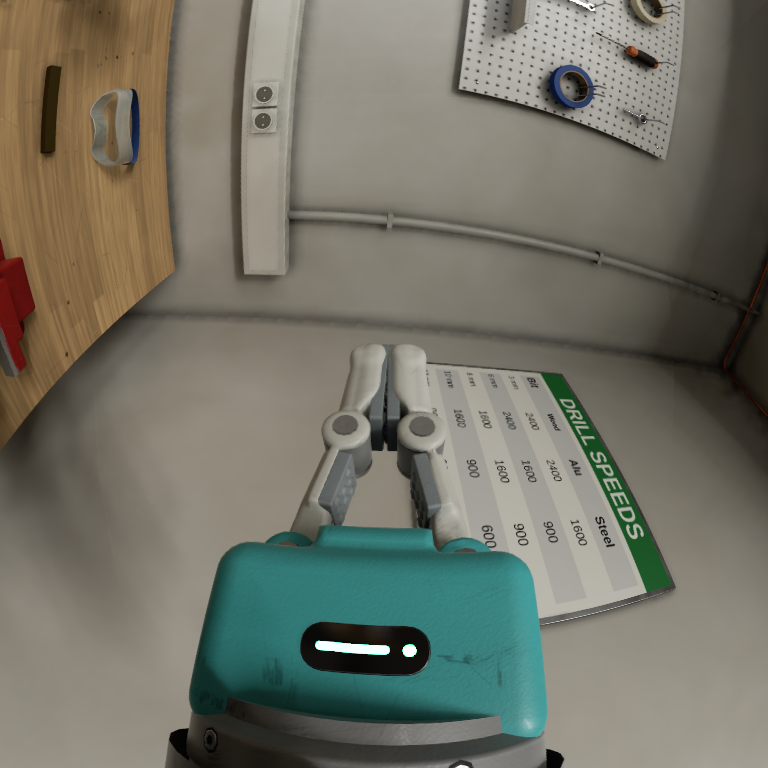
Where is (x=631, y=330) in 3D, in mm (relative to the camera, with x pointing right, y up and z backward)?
(835, 180, -1043)

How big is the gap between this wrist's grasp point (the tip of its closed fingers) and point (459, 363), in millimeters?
811

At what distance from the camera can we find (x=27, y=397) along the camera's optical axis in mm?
388

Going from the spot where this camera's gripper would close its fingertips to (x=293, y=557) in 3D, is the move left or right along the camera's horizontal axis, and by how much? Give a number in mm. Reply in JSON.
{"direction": "left", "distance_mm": 16}

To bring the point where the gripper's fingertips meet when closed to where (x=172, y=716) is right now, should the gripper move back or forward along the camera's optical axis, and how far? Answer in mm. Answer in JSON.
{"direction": "forward", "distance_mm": 130}

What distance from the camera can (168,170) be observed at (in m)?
0.73

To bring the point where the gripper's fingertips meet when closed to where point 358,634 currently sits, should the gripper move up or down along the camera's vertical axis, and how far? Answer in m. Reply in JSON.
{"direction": "down", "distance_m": 0.038}

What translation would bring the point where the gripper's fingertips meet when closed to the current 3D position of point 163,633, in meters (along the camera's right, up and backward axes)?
(-0.281, -0.317, -0.213)

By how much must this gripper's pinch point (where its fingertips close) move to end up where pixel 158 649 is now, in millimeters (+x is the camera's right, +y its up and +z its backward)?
(-282, -331, -194)

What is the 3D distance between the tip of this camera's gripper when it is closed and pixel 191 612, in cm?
45.9

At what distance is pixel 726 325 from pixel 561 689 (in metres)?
1.49

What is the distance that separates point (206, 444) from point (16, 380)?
1.181ft

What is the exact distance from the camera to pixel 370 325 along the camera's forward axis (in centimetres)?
102.0

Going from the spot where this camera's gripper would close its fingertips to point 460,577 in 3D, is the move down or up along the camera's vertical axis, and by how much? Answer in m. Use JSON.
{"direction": "down", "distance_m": 0.032}

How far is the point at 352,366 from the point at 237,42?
37.93 inches

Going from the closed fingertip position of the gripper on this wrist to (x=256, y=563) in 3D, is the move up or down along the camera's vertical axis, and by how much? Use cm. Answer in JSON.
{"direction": "down", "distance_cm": 3.1}

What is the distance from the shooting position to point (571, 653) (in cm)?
35.9

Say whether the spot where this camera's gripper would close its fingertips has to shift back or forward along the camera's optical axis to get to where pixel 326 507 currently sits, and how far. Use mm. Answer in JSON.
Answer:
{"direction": "back", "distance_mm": 41}

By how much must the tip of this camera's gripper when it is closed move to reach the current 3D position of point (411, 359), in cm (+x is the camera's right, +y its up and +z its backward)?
(0.7, 0.7, 0.5)

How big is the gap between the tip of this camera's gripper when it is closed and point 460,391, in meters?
0.70
